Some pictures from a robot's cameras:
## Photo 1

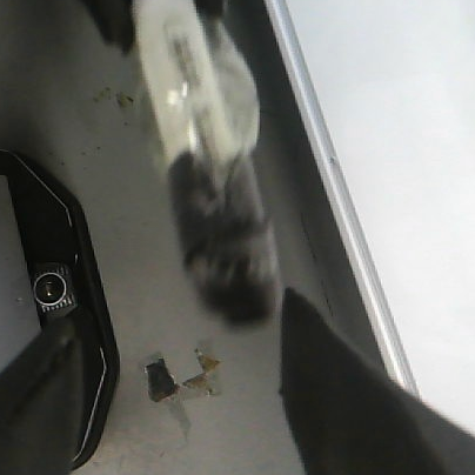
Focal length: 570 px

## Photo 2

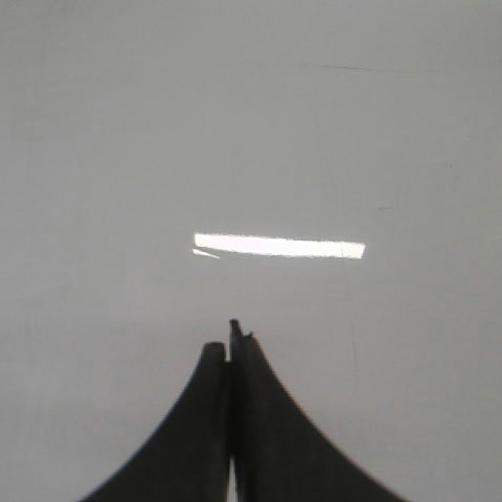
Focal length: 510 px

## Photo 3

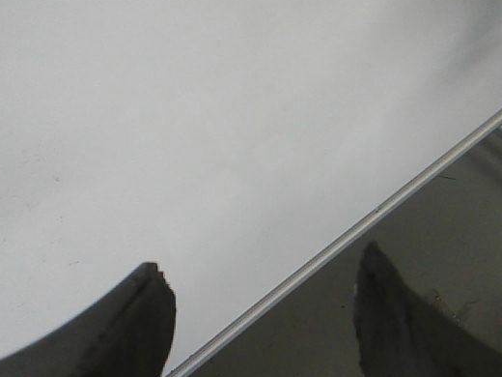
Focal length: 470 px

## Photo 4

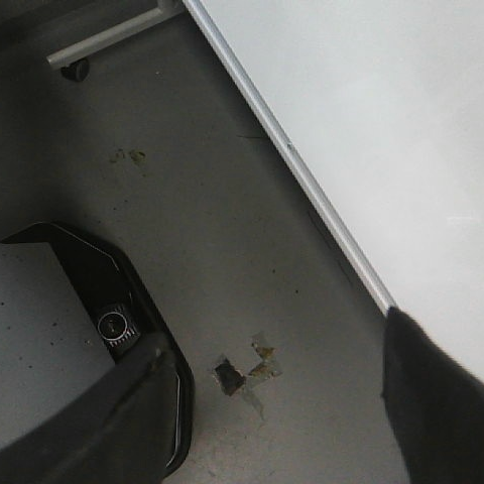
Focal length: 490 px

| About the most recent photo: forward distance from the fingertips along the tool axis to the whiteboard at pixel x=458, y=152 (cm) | 22.7 |
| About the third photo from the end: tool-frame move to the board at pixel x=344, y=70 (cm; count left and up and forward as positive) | (-8.1, +5.6, +27.0) |
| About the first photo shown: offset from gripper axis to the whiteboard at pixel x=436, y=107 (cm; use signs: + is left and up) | (-15.2, +0.3) |
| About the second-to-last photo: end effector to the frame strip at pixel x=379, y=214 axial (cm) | 34.6 |
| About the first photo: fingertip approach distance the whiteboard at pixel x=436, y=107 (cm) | 23.6 |
